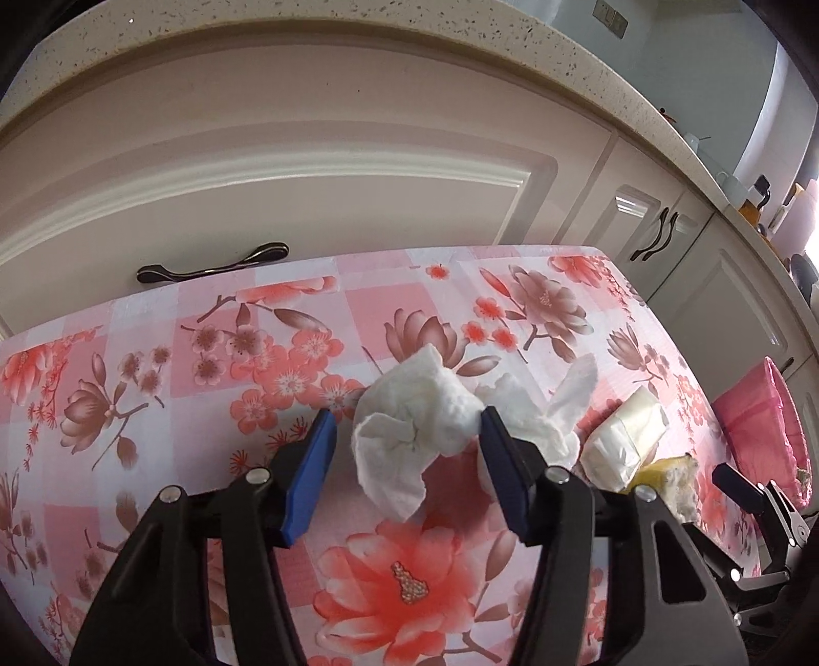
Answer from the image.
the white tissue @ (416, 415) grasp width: 5.4 cm
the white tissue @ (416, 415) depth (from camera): 11.6 cm
